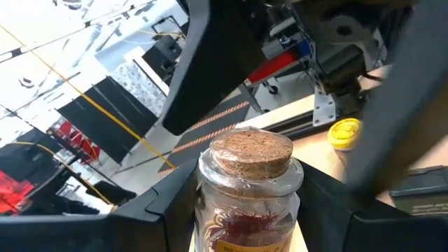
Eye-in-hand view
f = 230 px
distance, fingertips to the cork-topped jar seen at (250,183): 4.2 cm
